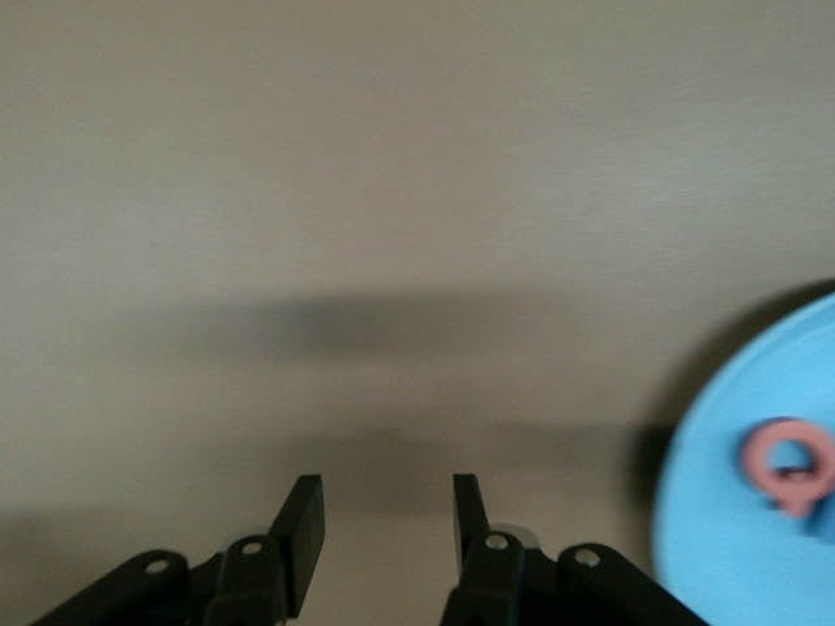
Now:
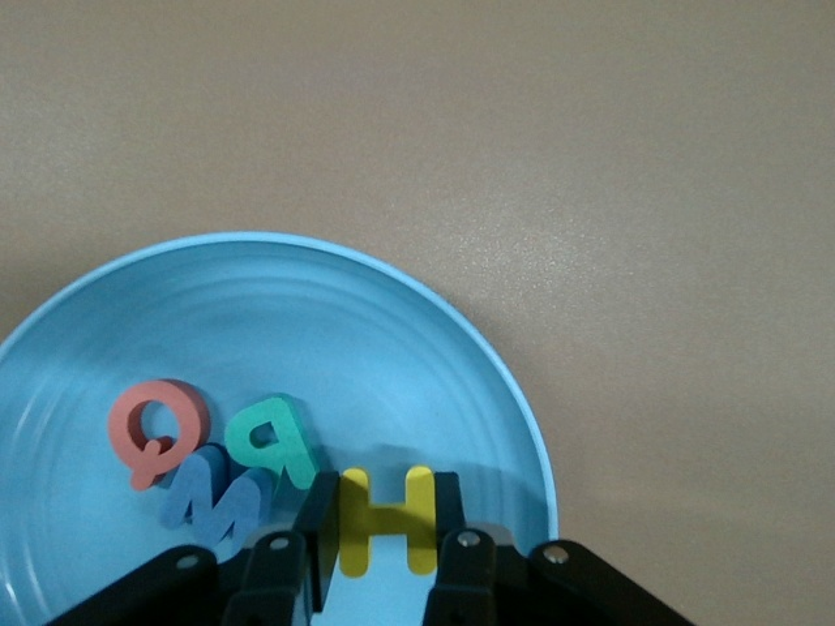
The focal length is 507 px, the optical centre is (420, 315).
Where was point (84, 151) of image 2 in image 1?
[646, 248]
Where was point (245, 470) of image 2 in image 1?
out of view
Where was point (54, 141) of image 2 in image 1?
[619, 247]
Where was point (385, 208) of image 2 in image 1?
out of view
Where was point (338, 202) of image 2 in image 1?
out of view
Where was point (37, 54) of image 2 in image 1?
[588, 182]
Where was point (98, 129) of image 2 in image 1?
[653, 226]
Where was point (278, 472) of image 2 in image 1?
out of view
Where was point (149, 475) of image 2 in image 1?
[803, 500]
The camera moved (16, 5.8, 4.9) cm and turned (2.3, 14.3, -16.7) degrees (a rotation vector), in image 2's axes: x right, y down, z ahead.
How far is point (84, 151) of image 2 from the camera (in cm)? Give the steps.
Match in image 1: (646, 248)
Lens distortion: small
With the camera's turn undone = (646, 248) rotated by (-2.3, -14.3, 16.7) degrees = (514, 318)
Parallax in x = 514 − 84 = 430 px
Pixels from centre = 514 − 420 = 94 px
Depth = (focal length × move right − pixels from centre × move ahead) / parallax = (507 × 16 − 94 × 4.9) / 430 = (8112 − 460.6) / 430 = 7651.4 / 430 = 17.8 cm
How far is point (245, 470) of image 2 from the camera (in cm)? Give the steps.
Match in image 1: out of view, so can't triangulate
Depth by eye ≈ 17.5 cm
